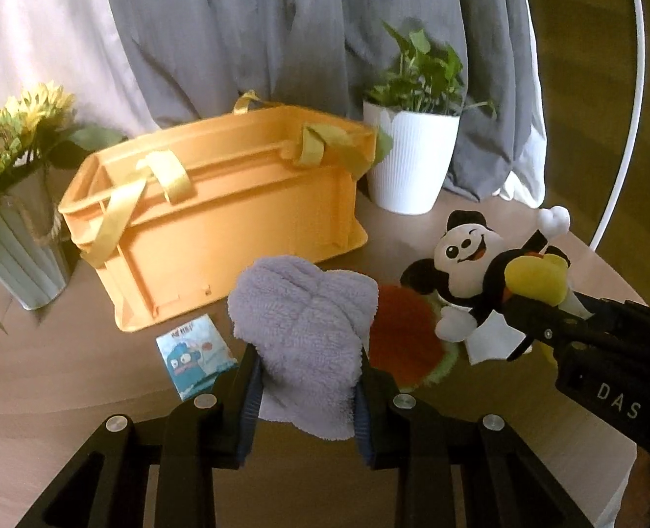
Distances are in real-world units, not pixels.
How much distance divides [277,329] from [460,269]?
140 mm

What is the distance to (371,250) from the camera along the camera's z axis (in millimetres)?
355

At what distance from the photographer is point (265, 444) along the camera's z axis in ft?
0.586

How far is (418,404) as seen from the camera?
0.246ft

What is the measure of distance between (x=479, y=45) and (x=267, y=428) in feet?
1.847

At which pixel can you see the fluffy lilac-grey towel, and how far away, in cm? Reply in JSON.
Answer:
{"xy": [308, 328], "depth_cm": 10.5}

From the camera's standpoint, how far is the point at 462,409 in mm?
198

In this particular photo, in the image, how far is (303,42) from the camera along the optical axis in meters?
0.325

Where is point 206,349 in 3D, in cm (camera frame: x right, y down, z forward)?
(-8.8, 6.5, 20.7)

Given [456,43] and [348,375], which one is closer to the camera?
[348,375]

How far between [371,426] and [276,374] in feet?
0.143

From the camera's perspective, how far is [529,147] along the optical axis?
0.438m

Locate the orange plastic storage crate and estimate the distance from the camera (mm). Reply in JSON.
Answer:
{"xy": [229, 210], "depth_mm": 240}

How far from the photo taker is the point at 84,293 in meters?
0.281

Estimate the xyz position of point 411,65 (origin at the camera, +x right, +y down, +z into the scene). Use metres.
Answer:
(0.121, -0.265, 0.329)

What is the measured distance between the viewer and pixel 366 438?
0.070 m

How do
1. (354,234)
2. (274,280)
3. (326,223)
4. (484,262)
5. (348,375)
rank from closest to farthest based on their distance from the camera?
1. (348,375)
2. (274,280)
3. (484,262)
4. (326,223)
5. (354,234)
